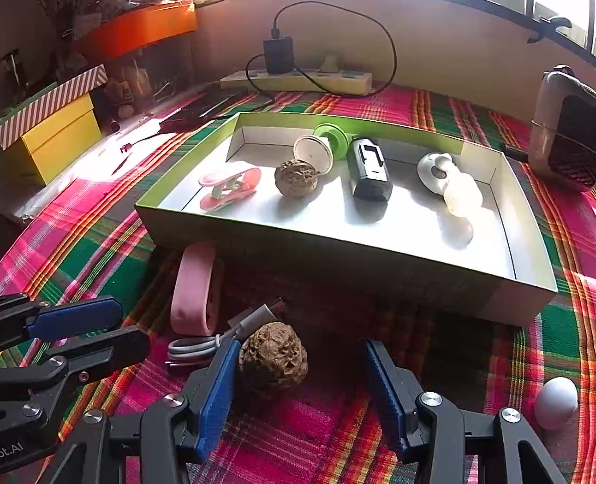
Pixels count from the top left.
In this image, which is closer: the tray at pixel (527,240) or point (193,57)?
tray at pixel (527,240)
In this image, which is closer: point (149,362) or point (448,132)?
point (149,362)
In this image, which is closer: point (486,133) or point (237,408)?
point (237,408)
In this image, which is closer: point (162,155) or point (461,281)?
point (461,281)
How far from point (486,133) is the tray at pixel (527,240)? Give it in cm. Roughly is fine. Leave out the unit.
26
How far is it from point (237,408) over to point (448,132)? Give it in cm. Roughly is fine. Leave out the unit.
35
